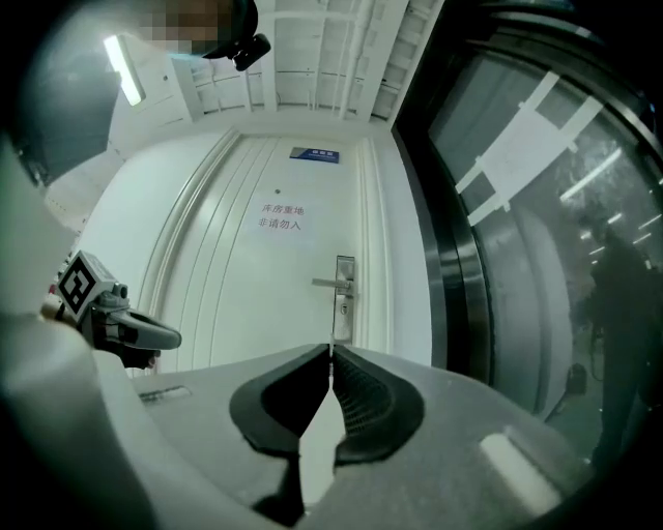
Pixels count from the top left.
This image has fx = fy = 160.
closer to viewer the point at (x=396, y=310) vs the point at (x=268, y=178) ... the point at (x=396, y=310)
the point at (x=222, y=179) camera distance ... 68 centimetres
camera-nearest of the point at (x=400, y=343) and the point at (x=260, y=175) ... the point at (x=400, y=343)
deeper of the point at (x=406, y=202) and the point at (x=447, y=308) ... the point at (x=406, y=202)
3D dist the point at (x=222, y=179) to the point at (x=400, y=343) ... 113 centimetres
